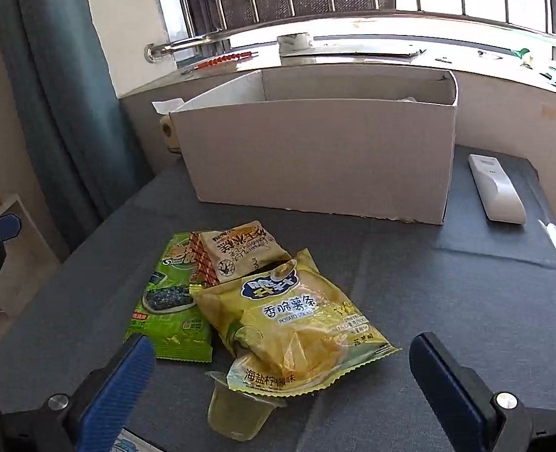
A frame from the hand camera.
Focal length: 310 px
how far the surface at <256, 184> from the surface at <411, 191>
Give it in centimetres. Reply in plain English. They're about 16.0cm apart.
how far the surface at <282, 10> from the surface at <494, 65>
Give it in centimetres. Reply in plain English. They're about 65.5cm apart.
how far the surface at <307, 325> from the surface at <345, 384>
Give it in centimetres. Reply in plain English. They're about 4.7cm apart.
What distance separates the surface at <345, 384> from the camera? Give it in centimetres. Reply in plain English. Roughly 17.1cm.
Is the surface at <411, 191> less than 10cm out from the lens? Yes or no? no
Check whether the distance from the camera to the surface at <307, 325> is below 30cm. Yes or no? yes
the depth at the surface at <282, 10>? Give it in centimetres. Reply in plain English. Estimated at 79.6cm.
